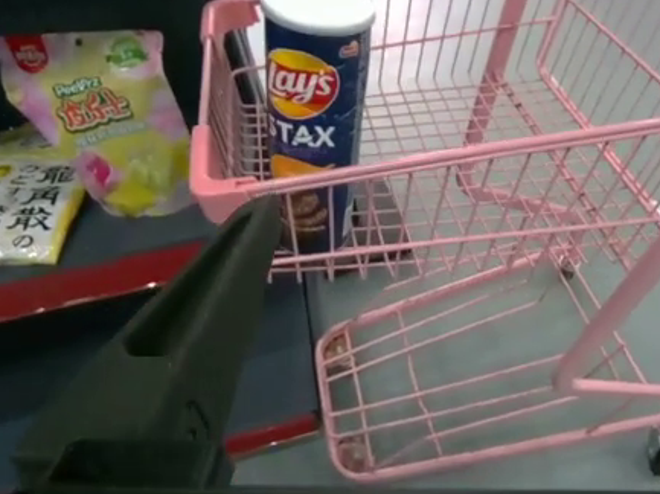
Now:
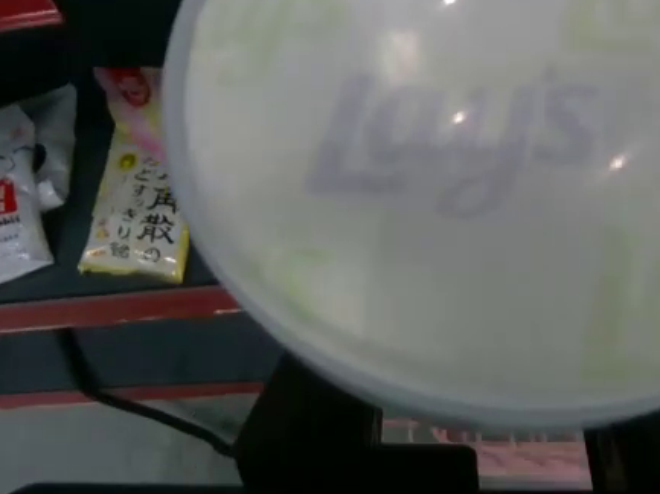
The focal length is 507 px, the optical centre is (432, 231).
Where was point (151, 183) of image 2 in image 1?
[28, 185]
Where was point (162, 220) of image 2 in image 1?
[38, 211]
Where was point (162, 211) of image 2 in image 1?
[39, 204]
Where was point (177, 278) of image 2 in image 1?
[52, 258]
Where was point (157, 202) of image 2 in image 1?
[34, 197]
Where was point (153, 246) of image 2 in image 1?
[25, 233]
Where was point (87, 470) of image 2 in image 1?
out of view
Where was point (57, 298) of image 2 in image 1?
out of view
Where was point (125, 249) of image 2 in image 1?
out of view
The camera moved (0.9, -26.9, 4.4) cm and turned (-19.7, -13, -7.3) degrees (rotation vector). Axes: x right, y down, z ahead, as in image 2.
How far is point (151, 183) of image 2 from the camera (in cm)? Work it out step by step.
In image 1: (28, 185)
Lens distortion: small
With the camera's turn undone = (28, 185) rotated by (19.7, 13, 7.3) degrees = (179, -28)
Disparity in y = -28 - 183 = -211 px
Pixels from centre = -28 - 231 = -259 px
Depth = (focal length × move down - pixels from centre × move ahead) / disparity = (507 × (-26.9) - (-259) × 4.4) / (-211) = (-13638.3 - (-1139.6)) / (-211) = -12498.7 / (-211) = 59.2 cm
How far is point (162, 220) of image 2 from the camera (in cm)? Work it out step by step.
In image 1: (38, 211)
Lens distortion: small
With the camera's turn undone = (38, 211) rotated by (19.7, 13, 7.3) degrees = (189, 0)
Disparity in y = 0 - 220 = -220 px
Pixels from centre = 0 - 231 = -231 px
Depth = (focal length × move down - pixels from centre × move ahead) / disparity = (507 × (-26.9) - (-231) × 4.4) / (-220) = (-13638.3 - (-1016.4)) / (-220) = -12621.9 / (-220) = 57.4 cm
